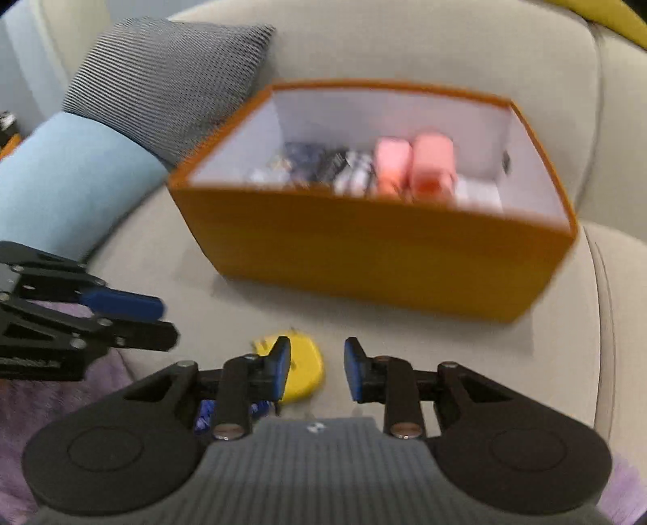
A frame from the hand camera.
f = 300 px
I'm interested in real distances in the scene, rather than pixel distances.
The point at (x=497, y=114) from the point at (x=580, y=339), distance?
about 26.7 cm
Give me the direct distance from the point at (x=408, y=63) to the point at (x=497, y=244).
about 27.2 cm
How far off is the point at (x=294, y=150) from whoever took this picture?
about 38.0 cm
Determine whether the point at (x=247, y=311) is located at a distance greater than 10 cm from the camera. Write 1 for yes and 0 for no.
1
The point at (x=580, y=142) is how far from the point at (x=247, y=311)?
about 44.3 cm
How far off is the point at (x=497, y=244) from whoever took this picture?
about 17.5 cm
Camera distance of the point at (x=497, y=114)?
about 29.2 cm
